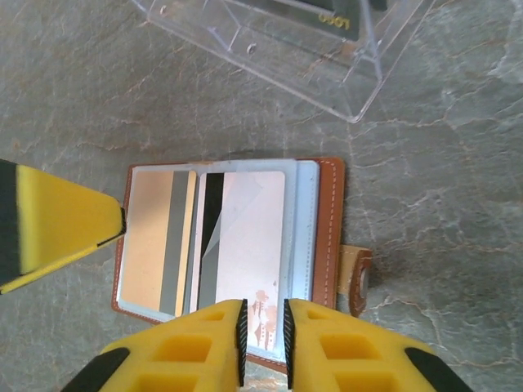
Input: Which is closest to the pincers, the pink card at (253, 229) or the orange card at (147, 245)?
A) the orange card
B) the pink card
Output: B) the pink card
